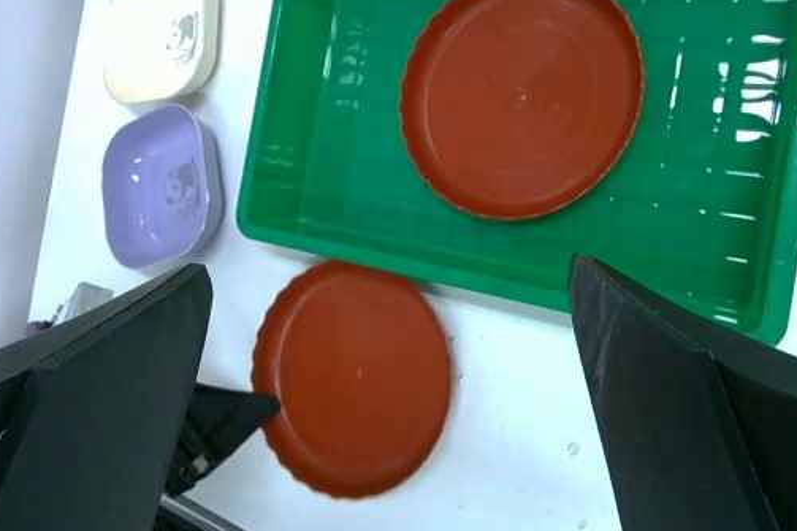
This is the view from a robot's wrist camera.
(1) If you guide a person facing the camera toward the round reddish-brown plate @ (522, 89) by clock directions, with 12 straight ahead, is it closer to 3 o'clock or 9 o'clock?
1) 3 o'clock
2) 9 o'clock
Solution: 2)
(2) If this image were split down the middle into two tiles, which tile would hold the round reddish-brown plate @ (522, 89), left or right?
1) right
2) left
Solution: 1)
